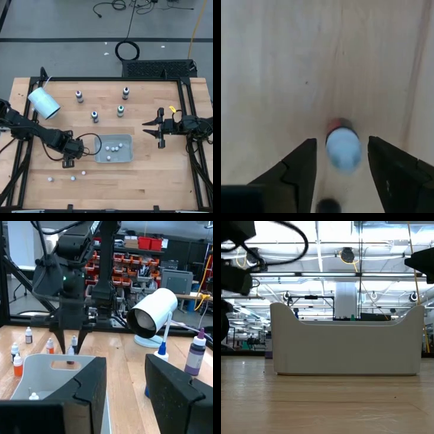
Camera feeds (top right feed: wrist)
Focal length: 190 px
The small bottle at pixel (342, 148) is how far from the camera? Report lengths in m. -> The z-distance from the camera to the small bottle at pixel (342, 148) is 0.097 m.
